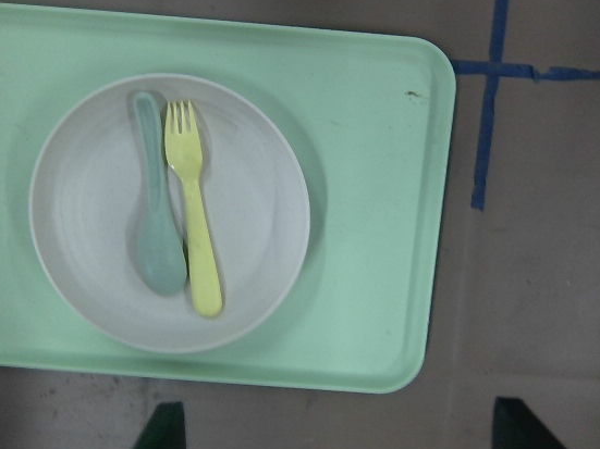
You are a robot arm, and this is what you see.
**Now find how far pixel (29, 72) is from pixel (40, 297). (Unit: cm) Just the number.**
16.7

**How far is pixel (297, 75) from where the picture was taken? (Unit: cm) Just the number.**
37.1

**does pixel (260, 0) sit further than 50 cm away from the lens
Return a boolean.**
False

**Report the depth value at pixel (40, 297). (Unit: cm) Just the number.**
38.4

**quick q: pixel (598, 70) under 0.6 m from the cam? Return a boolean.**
True

